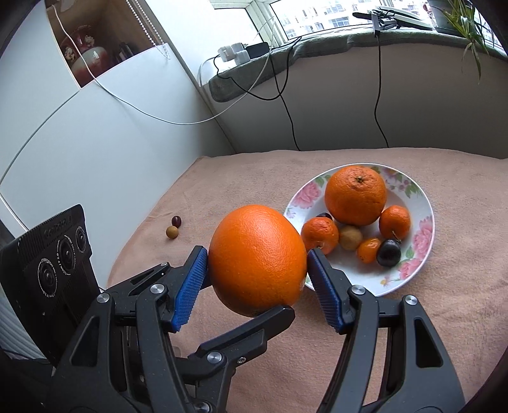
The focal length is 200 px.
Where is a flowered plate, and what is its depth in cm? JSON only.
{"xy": [422, 229], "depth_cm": 14.1}
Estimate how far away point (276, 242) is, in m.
0.10
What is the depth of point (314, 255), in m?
0.10
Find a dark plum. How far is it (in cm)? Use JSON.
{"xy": [389, 253], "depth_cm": 14.2}
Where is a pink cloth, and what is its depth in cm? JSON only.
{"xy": [222, 178], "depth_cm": 42.7}
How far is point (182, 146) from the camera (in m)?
0.53
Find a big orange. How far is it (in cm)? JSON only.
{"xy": [257, 259], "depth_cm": 9.5}
